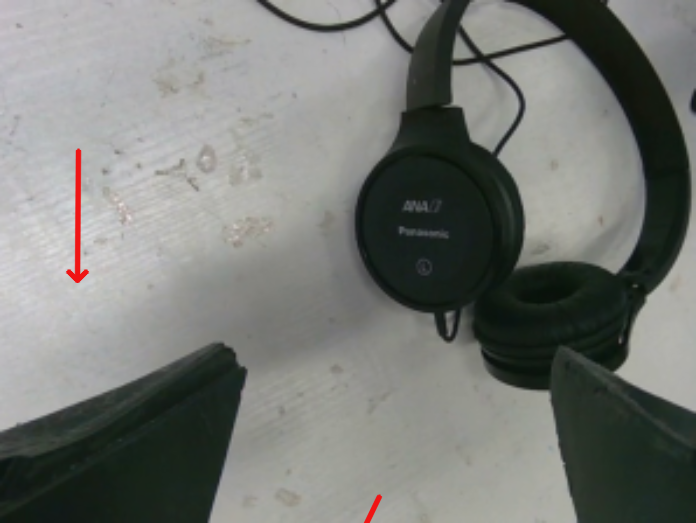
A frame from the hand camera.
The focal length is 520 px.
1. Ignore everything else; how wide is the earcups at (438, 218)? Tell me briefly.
The estimated width of the earcups at (438, 218) is 6.6 centimeters.
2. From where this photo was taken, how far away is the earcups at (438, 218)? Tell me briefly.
In camera coordinates, the earcups at (438, 218) has a depth of 19.8 centimeters.
